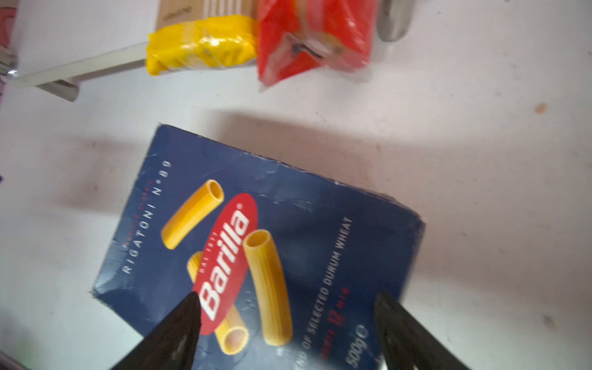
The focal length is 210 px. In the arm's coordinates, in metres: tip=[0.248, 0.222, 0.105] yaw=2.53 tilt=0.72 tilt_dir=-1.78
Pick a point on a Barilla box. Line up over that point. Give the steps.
Barilla box: pixel (286, 245)
Where the gripper would land: (296, 286)
Error right in the picture: about -0.005 m
Error up in the picture: about 0.021 m
Picture right, in the arm's axes = (cos(yaw), sin(yaw)) = (cos(2.53), sin(2.53)) = (-0.819, 0.574)
Picture up, in the arm's axes = (-sin(yaw), cos(yaw)) = (-0.574, -0.819)
Move = error right * picture right + error up * picture up = -0.005 * (-0.819, 0.574) + 0.021 * (-0.574, -0.819) = (-0.008, -0.020) m
New position = tip + move = (0.248, 0.222) + (-0.008, -0.020) = (0.240, 0.202) m
Length of the move = sqrt((-0.008)^2 + (-0.020)^2) = 0.022 m
Lined up already (within 0.02 m)? 0.022 >= 0.02, so no
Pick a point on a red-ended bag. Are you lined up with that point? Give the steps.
Red-ended bag: pixel (313, 34)
Where the gripper would land: (296, 286)
Error right in the picture: about 0.019 m
Error up in the picture: about 0.132 m
Picture right, in the arm's axes = (cos(yaw), sin(yaw)) = (cos(2.53), sin(2.53)) = (-0.819, 0.574)
Picture up, in the arm's axes = (-sin(yaw), cos(yaw)) = (-0.574, -0.819)
Move = error right * picture right + error up * picture up = 0.019 * (-0.819, 0.574) + 0.132 * (-0.574, -0.819) = (-0.091, -0.097) m
New position = tip + move = (0.248, 0.222) + (-0.091, -0.097) = (0.157, 0.125) m
Length of the move = sqrt((-0.091)^2 + (-0.097)^2) = 0.133 m
Lined up (within 0.02 m)? 0.133 >= 0.02, so no
